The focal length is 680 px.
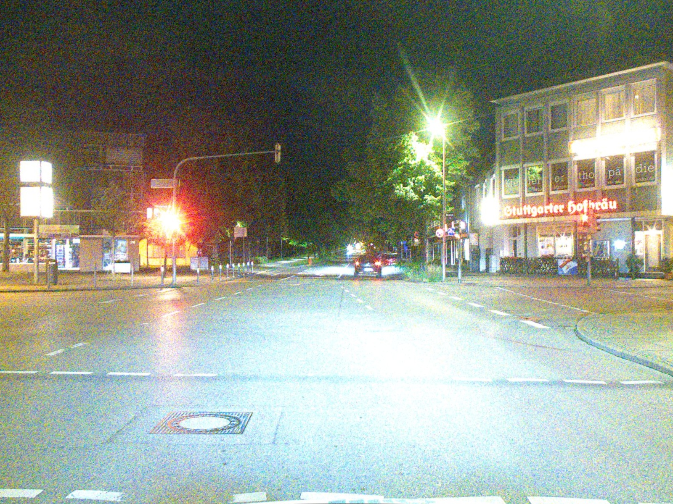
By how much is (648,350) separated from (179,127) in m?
54.2

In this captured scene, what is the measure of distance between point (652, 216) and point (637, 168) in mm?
2492

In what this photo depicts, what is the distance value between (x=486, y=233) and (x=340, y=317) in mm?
37191

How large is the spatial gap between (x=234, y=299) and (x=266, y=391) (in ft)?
48.7

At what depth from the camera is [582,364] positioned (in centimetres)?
960

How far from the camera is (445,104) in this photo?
136 ft

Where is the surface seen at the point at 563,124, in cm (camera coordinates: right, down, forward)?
(1274, -680, 3782)

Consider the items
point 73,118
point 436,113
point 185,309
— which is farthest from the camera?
point 73,118

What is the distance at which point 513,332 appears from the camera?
1334 centimetres

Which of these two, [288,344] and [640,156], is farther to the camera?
[640,156]

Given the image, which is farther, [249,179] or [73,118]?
[249,179]

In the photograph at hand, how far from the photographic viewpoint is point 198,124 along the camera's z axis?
60845mm

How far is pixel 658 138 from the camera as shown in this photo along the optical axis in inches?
1296

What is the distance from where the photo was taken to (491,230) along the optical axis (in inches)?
2021

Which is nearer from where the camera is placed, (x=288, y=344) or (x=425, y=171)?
(x=288, y=344)

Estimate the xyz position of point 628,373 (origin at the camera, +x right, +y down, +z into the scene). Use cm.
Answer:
(383, 153, 888)

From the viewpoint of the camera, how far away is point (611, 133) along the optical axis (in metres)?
35.2

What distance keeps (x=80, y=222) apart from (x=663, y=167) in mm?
39762

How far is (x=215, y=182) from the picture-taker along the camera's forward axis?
2251 inches

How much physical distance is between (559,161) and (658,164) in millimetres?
5541

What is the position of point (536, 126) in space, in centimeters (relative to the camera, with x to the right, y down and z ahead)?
(1159, -698, 3926)

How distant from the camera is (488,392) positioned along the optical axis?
299 inches

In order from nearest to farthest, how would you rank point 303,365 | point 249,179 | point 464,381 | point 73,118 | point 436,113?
point 464,381
point 303,365
point 436,113
point 73,118
point 249,179
